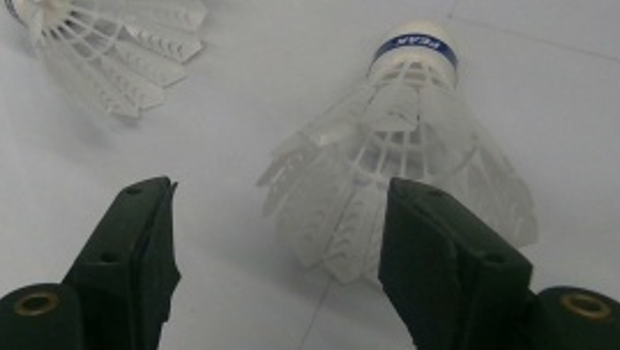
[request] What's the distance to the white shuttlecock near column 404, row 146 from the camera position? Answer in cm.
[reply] about 16.6 centimeters
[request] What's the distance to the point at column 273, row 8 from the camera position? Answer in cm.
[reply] about 19.5 centimeters
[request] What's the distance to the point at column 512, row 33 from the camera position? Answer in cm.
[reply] about 18.6 centimeters
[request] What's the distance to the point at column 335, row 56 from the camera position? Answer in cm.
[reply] about 18.4 centimeters
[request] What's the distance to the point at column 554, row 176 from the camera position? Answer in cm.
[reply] about 16.2 centimeters
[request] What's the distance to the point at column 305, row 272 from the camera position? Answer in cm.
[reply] about 15.0 centimeters
